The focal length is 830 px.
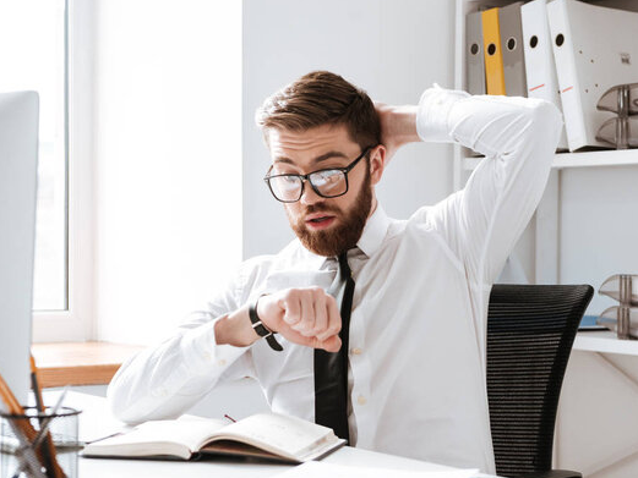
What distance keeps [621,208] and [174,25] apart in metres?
1.21

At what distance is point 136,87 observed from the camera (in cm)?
208

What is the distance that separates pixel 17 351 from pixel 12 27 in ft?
4.99

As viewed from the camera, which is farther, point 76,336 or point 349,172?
point 76,336

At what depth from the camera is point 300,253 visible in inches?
60.9

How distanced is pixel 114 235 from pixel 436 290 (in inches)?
40.3

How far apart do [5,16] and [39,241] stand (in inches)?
22.5

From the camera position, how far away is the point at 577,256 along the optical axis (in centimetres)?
220

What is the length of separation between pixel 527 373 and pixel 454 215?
0.33m

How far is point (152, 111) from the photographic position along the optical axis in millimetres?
2037

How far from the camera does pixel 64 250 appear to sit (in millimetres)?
2180

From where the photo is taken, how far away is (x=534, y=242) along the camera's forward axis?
7.39ft

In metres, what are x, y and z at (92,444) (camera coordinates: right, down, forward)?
(-0.28, 0.26, 1.04)

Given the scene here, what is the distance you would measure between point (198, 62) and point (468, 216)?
0.79m

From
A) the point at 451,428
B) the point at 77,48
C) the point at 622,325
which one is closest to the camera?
the point at 451,428

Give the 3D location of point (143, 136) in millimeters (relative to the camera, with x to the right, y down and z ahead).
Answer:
(-434, -255, 2063)

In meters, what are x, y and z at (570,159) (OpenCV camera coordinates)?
(0.58, -0.19, 1.92)

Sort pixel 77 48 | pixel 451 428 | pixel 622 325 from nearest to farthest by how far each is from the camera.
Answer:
pixel 451 428, pixel 622 325, pixel 77 48

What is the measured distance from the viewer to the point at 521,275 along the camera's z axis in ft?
6.48

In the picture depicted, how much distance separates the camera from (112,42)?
2139mm

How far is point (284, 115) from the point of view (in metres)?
1.46

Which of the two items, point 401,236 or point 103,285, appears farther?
point 103,285

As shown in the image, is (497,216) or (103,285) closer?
(497,216)
